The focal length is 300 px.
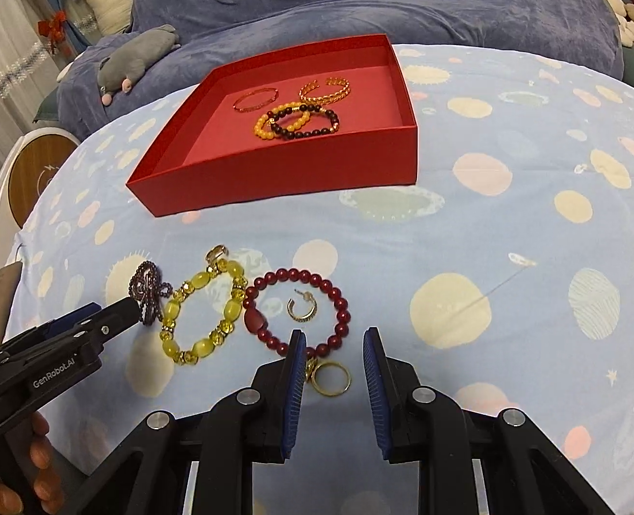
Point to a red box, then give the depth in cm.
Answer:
(283, 178), 21.2 cm

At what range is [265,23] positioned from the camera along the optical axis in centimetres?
83.3

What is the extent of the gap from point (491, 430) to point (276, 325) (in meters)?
0.13

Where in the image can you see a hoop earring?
(301, 307)

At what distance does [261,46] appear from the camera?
29.24 inches

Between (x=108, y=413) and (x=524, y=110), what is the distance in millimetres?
473

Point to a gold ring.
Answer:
[329, 378]

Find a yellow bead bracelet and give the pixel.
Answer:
(172, 322)

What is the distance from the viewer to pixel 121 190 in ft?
1.05

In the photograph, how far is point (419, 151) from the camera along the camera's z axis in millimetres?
226

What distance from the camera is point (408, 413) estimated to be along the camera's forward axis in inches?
2.90

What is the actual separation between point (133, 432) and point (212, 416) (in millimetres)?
24

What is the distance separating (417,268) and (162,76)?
3.686ft

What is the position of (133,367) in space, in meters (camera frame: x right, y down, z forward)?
(-0.137, 0.080, 0.181)

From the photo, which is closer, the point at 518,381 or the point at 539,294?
the point at 518,381

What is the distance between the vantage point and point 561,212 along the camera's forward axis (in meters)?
0.16

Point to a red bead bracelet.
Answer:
(332, 289)

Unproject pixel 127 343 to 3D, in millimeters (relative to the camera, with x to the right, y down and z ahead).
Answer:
(-149, 65, 194)

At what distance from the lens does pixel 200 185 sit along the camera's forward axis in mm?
222

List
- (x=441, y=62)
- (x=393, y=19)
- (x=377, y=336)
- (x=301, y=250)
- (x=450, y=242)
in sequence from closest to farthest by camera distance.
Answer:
(x=377, y=336) → (x=450, y=242) → (x=301, y=250) → (x=441, y=62) → (x=393, y=19)

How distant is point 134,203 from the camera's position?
0.958ft

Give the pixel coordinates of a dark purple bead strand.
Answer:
(148, 289)
